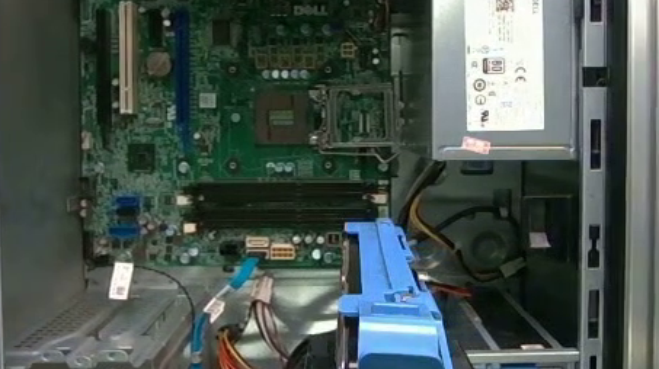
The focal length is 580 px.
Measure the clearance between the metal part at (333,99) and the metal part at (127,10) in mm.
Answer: 133
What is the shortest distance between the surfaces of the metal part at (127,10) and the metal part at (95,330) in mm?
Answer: 131
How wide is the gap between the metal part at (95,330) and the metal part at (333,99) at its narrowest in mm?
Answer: 148
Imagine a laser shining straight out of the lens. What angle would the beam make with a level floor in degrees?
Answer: 84
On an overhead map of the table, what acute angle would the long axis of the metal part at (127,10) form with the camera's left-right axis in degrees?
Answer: 90
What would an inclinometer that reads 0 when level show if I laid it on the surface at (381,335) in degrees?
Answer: 72
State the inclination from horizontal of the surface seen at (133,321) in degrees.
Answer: 90
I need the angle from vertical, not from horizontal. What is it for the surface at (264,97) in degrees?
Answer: 83
